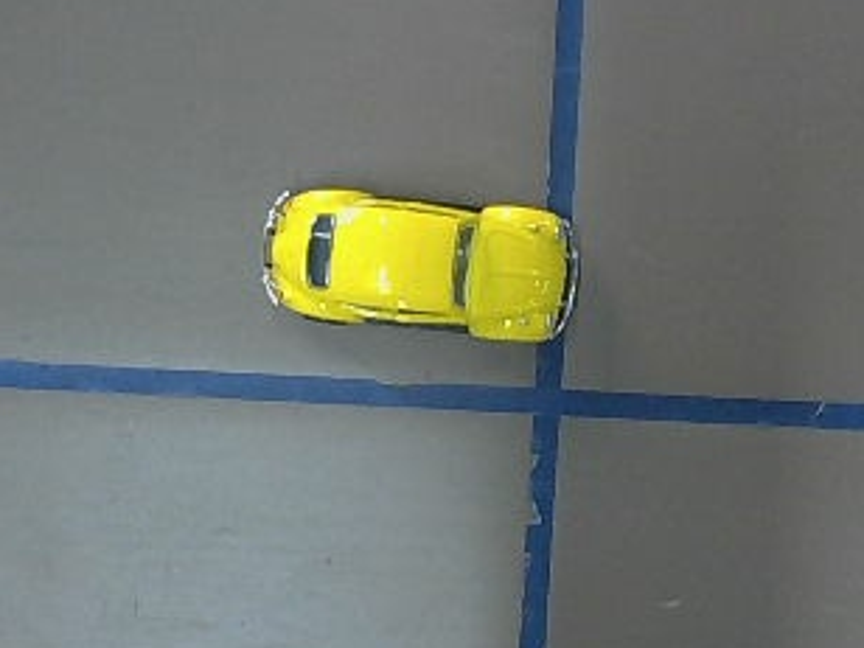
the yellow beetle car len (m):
0.112
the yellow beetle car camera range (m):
0.444
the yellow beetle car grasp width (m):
0.041
